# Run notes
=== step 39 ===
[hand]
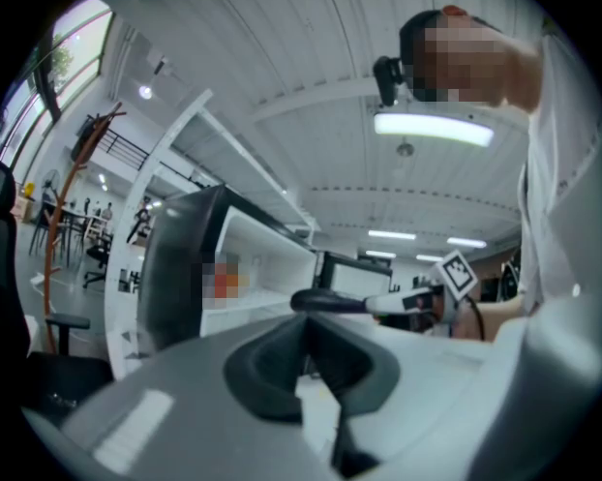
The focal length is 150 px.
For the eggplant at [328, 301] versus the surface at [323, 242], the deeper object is the surface at [323, 242].
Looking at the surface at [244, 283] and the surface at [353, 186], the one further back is the surface at [353, 186].
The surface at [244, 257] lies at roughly 47 centimeters from the camera.
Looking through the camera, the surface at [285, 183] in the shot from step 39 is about 249 centimeters away.
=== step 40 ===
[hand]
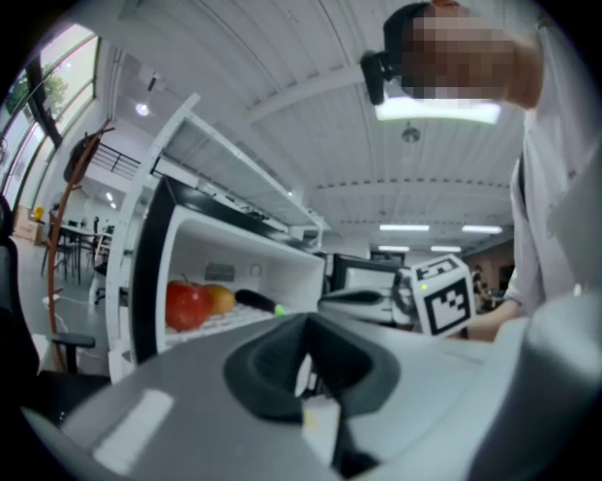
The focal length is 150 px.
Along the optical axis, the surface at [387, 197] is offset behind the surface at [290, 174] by 51 centimeters.
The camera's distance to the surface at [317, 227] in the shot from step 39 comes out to 465 centimeters.
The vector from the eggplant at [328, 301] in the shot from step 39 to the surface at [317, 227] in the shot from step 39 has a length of 450 centimeters.
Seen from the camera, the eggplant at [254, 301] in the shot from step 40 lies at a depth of 35 centimeters.
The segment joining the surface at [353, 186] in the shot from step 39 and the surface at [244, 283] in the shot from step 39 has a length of 266 centimeters.
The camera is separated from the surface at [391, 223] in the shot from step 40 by 384 centimeters.
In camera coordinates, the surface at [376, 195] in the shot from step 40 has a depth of 270 centimeters.
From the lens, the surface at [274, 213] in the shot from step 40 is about 185 centimeters away.
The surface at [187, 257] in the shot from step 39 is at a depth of 16 centimeters.
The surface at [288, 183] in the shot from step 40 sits 241 centimeters from the camera.
